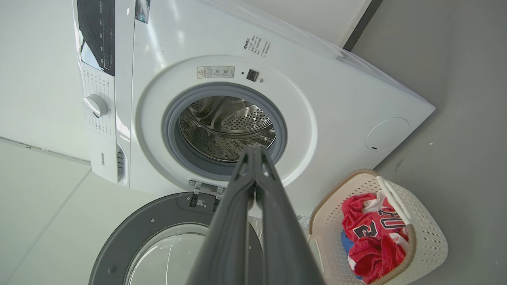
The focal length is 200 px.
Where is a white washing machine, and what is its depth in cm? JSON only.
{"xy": [212, 80], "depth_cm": 44.1}
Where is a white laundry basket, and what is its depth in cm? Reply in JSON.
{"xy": [426, 253], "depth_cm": 34.1}
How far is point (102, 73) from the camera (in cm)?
41.9
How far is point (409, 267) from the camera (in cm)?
33.5
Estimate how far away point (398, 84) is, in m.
0.515
